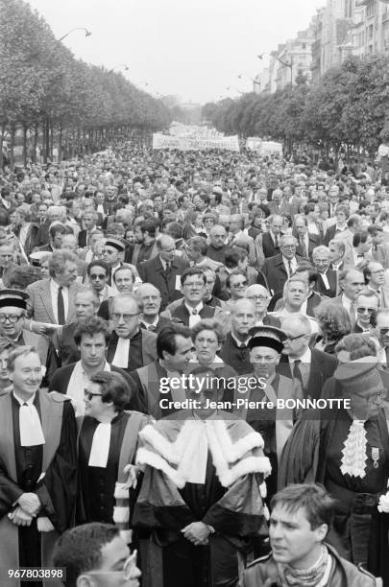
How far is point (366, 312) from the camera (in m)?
9.273
